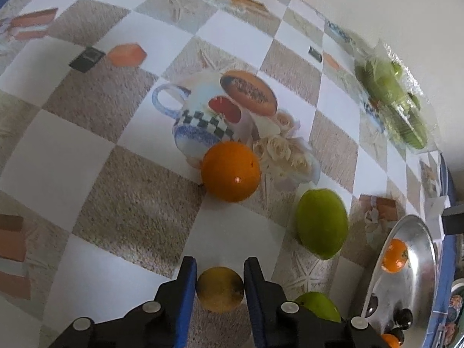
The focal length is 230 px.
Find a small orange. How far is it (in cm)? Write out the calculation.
Pixel: (231, 173)
Opposite edges: (227, 142), (234, 202)
Span in pixels = √((234 - 227)² + (202 - 142)²) = 60 px
Actual span ≈ 3.5 cm
Distance = focal length · actual span / span in pixels = 230 · 3.5 / 60 = 13.4 cm
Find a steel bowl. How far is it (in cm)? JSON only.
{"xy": [405, 283], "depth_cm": 22.8}
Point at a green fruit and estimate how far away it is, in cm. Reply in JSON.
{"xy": [321, 216], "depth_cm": 14.3}
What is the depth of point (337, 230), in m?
0.14
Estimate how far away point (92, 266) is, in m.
0.12
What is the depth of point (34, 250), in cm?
10.6
